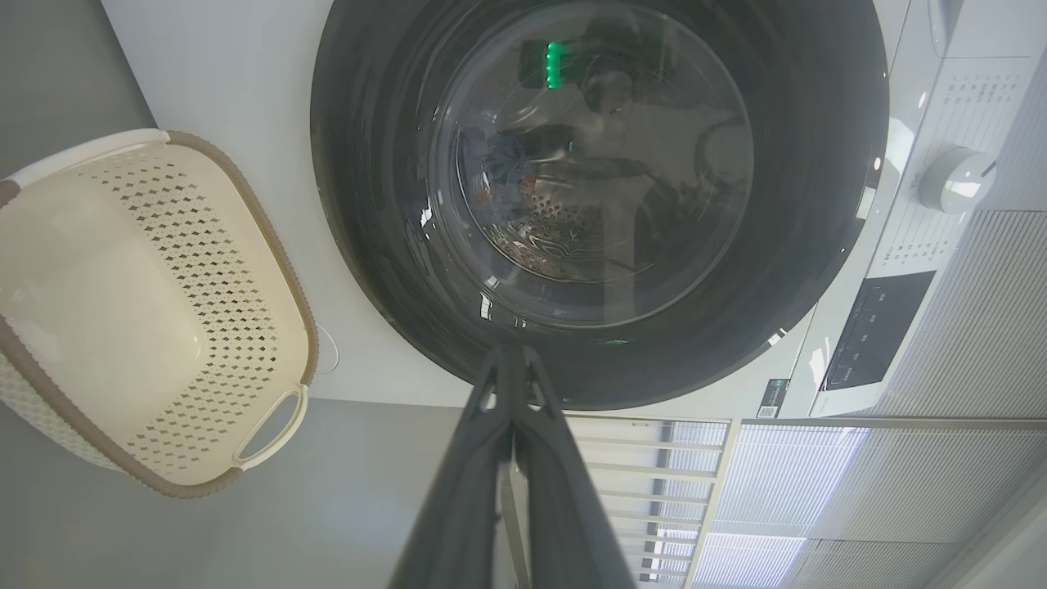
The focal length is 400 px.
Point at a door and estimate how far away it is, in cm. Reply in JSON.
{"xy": [369, 164], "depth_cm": 36.2}
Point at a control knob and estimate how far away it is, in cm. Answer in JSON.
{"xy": [954, 179], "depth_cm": 31.2}
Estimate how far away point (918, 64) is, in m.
0.28
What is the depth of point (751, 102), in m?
0.32
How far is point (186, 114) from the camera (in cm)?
39.6
